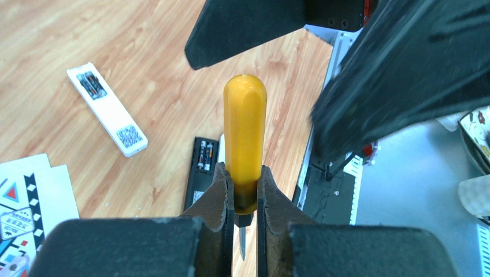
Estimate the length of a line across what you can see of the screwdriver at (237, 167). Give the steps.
True size ≈ 1.7 cm
Edge pixels: (226, 167), (260, 167)
Size in the image = 260 - 226 = 34 px
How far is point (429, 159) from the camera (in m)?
0.600
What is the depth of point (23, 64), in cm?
34.6
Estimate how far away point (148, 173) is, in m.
0.355
